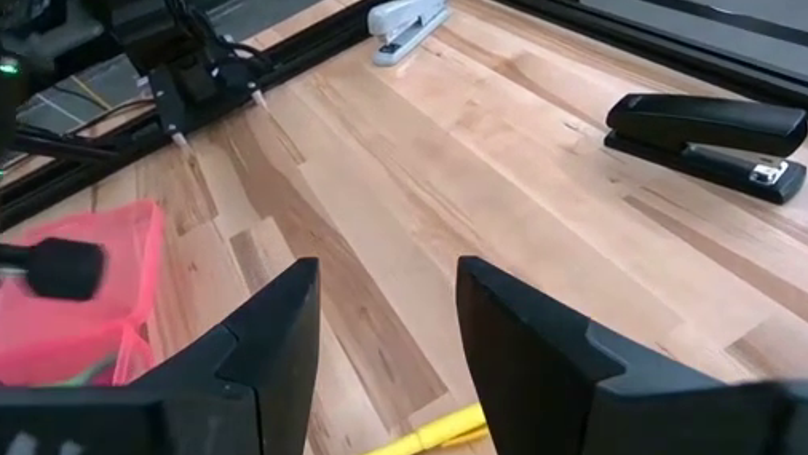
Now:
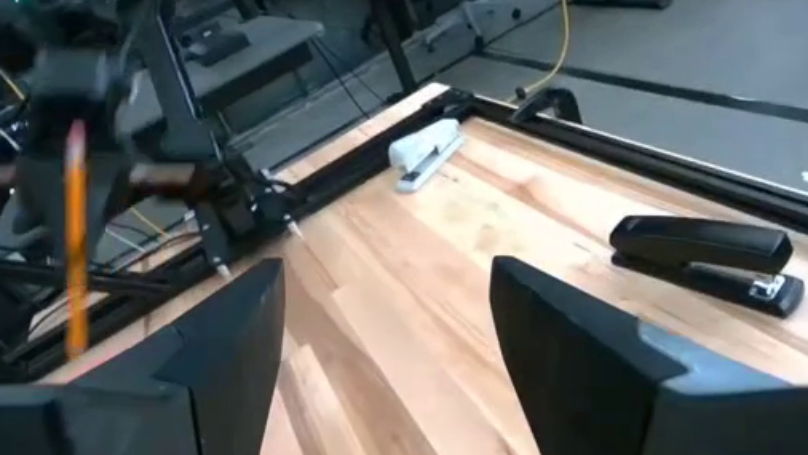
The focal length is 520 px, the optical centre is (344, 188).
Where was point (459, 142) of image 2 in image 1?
[444, 15]
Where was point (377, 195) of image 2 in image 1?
[352, 67]
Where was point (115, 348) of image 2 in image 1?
[58, 216]
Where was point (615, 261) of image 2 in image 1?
[608, 142]
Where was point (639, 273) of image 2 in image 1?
[632, 156]
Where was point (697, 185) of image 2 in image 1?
[696, 66]
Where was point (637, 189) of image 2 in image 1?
[633, 69]
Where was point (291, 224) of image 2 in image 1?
[256, 93]
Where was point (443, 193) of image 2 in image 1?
[424, 68]
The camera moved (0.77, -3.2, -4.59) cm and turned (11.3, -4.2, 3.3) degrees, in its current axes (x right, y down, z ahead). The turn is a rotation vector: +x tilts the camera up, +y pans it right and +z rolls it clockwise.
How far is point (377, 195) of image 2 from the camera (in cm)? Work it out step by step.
In image 1: (352, 67)
Lens distortion: small
Corrected for the turn = (352, 67) rotated by (-11.3, 4.2, -3.3) degrees = (386, 170)
Parallax in y = 170 − 195 = -25 px
Pixels from centre = 170 − 188 = -18 px
Depth = (focal length × move down − pixels from centre × move ahead) ÷ parallax = (520 × (-3.2) − (-18) × (-4.59)) ÷ (-25) = (-1664 − 82.62) ÷ (-25) = -1746.62 ÷ (-25) = 69.9 cm
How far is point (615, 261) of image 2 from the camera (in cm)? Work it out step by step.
In image 1: (608, 142)
Lens distortion: small
Corrected for the turn = (608, 142) rotated by (-11.3, 4.2, -3.3) degrees = (657, 228)
Parallax in x = 657 − 615 = 42 px
Pixels from centre = 657 − 344 = 313 px
Depth = (focal length × move right − pixels from centre × move ahead) ÷ parallax = (520 × 0.77 − 313 × (-4.59)) ÷ 42 = (400.4 − (-1436.67)) ÷ 42 = 1837.07 ÷ 42 = 43.7 cm
